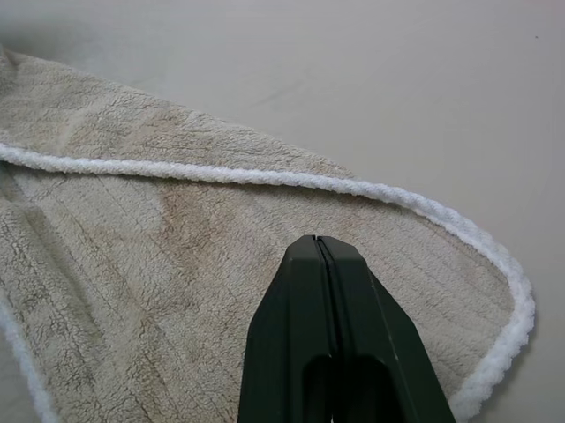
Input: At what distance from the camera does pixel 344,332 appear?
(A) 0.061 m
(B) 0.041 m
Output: A
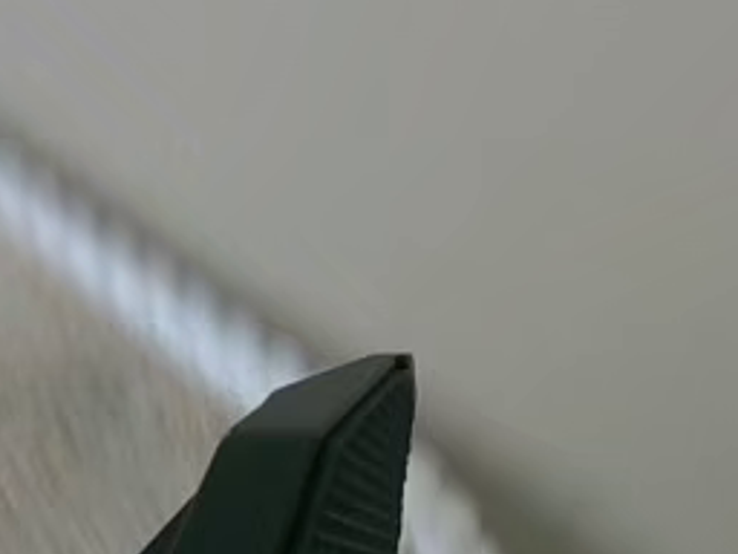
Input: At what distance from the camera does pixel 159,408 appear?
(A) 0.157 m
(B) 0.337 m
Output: A
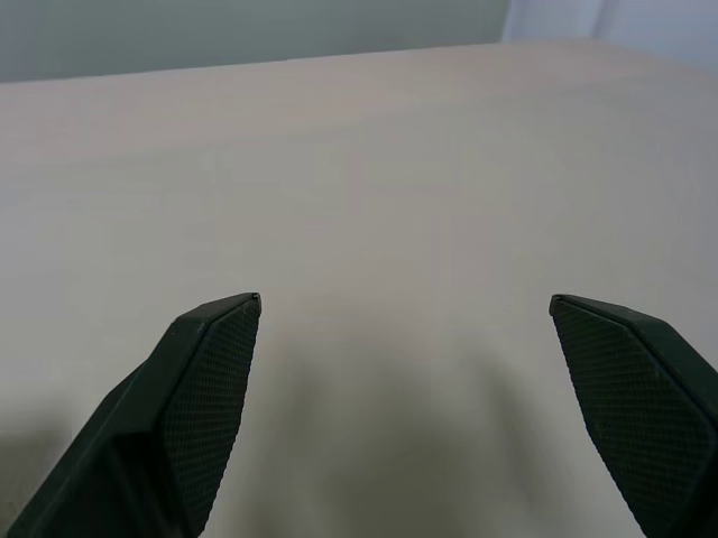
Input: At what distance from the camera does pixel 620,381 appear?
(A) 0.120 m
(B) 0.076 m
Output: B
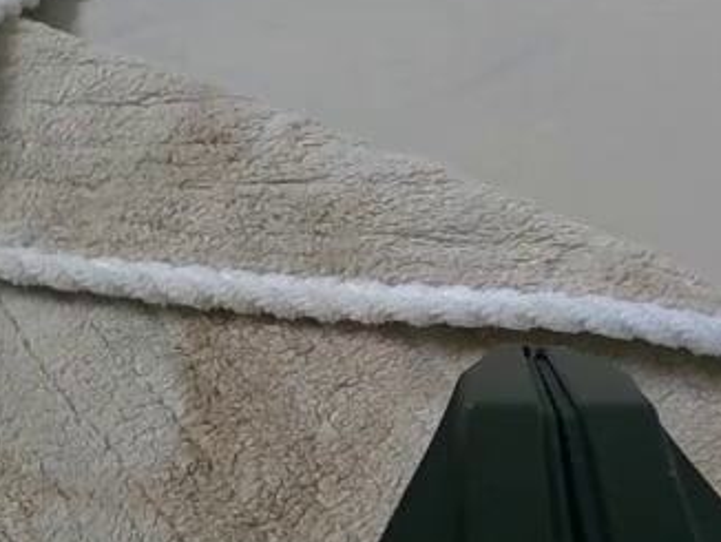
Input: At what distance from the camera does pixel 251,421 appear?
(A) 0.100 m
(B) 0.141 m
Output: B
